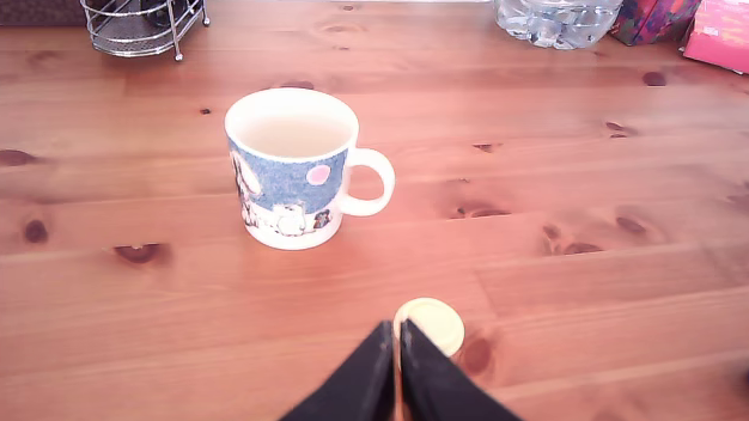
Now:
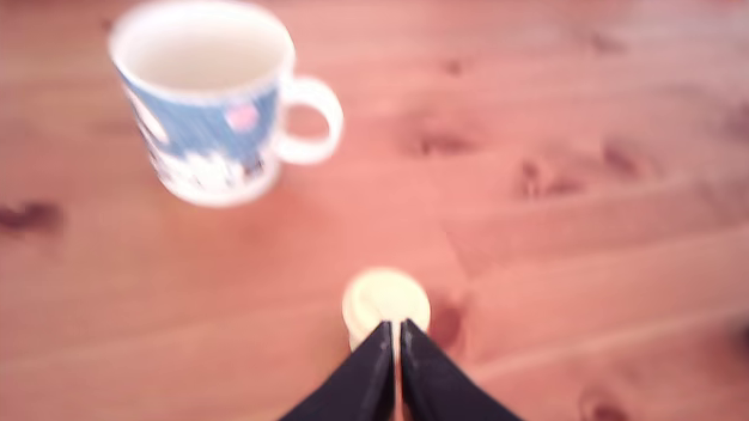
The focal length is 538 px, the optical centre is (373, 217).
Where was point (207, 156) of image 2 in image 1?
[289, 205]
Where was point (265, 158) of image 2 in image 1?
[331, 210]
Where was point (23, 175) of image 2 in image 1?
[139, 220]
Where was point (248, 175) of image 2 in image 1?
[317, 222]
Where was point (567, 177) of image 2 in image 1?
[584, 239]
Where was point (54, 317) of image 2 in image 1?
[163, 328]
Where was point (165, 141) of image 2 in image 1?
[258, 193]
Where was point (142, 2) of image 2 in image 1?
[231, 91]
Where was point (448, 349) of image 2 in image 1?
[479, 373]
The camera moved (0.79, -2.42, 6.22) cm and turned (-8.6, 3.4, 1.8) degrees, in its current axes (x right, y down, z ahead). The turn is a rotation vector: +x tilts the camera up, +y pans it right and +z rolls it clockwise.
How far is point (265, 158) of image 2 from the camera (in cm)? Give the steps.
Match in image 1: (331, 210)
Lens distortion: small
With the camera's turn undone = (331, 210) rotated by (8.6, -3.4, -1.8) degrees = (296, 130)
Shift in x = 296 - 265 = 31 px
Pixels from centre = 296 - 373 = -77 px
Depth = (focal length × move right - pixels from centre × move ahead) / shift = (538 × 0.79 - (-77) × 6.22) / 31 = (425.02 - (-478.94)) / 31 = 903.96 / 31 = 29.2 cm
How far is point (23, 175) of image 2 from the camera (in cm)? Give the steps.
Match in image 1: (139, 220)
Lens distortion: small
With the camera's turn undone = (139, 220) rotated by (8.6, -3.4, -1.8) degrees = (96, 146)
Shift in x = 96 - 23 = 73 px
Pixels from centre = 96 - 373 = -277 px
Depth = (focal length × move right - pixels from centre × move ahead) / shift = (538 × 0.79 - (-277) × 6.22) / 73 = (425.02 - (-1722.94)) / 73 = 2147.96 / 73 = 29.4 cm
